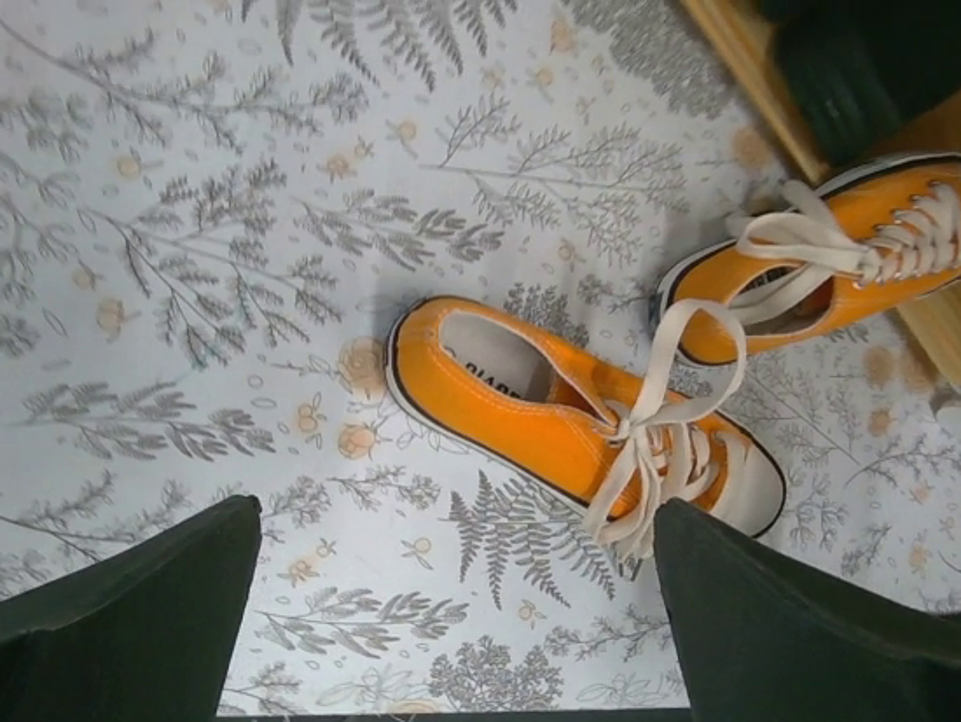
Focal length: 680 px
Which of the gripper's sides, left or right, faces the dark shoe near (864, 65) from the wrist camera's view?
Right
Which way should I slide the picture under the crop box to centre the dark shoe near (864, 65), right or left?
Left
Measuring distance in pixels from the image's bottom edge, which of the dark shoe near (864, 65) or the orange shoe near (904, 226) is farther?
The dark shoe
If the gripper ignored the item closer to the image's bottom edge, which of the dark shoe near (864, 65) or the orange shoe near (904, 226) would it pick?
The dark shoe
